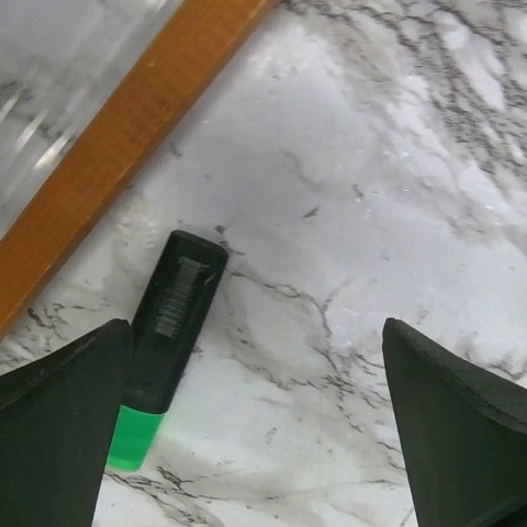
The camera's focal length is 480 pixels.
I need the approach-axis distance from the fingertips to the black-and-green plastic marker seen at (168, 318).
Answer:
22 mm
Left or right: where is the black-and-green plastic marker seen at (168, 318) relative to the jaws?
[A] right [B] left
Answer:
[B]
